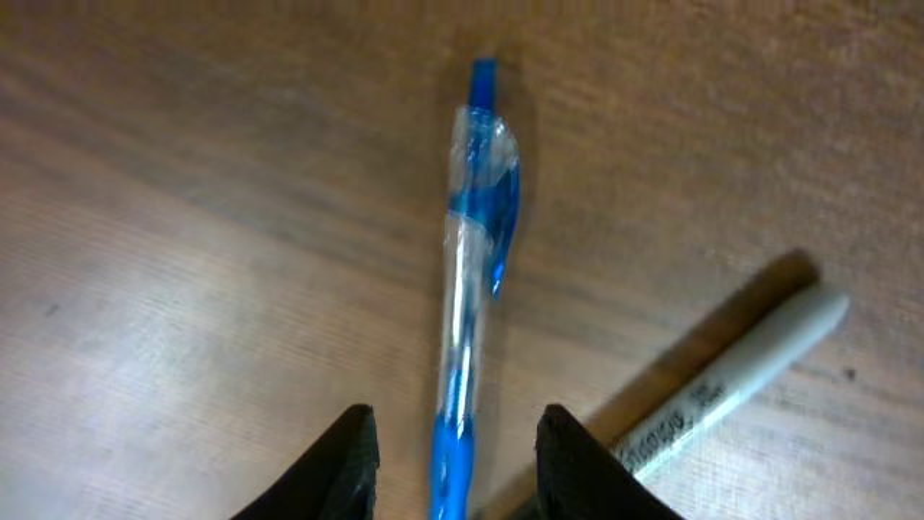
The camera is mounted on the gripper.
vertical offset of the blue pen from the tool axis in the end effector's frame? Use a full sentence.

The gripper's vertical error to the blue pen, expressed in its own frame, is 4.7cm up.

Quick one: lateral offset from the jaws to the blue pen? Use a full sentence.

In the left-right direction, the blue pen is displaced from the claw by 0.6cm to the right.

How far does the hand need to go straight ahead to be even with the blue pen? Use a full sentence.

The remaining forward travel before the fingers are even with the blue pen is 3.8cm.

